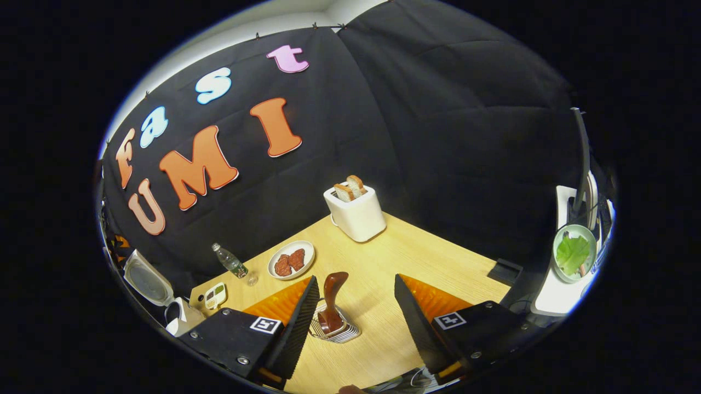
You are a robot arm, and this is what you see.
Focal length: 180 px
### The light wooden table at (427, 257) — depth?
Around 400 mm

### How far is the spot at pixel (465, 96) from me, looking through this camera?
Around 438 mm

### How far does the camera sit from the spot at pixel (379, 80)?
Around 717 mm

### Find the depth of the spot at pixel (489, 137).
Around 455 mm

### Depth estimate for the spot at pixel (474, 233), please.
Around 709 mm

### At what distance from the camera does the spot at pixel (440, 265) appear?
Around 358 mm

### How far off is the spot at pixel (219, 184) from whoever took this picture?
Around 625 mm

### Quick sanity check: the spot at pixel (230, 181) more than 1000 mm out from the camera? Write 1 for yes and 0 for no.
0

